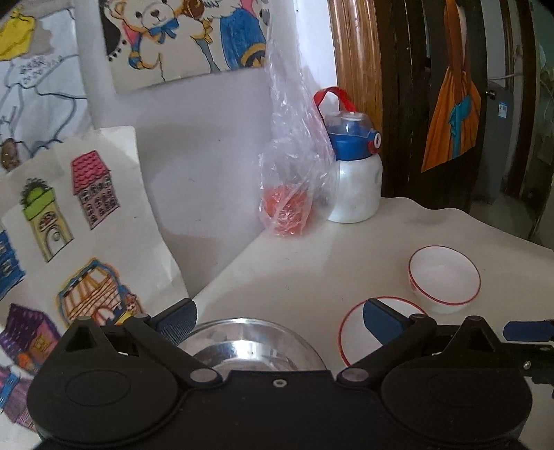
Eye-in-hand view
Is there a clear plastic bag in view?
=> Yes, there is.
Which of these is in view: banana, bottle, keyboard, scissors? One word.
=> Bottle
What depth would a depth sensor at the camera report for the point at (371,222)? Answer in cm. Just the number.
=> 37.8
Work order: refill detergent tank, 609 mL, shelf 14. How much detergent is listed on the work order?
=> 609 mL
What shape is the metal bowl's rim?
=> Round
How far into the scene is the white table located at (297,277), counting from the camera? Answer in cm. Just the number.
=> 31.1
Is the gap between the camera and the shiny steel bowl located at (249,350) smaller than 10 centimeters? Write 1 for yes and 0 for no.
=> 0
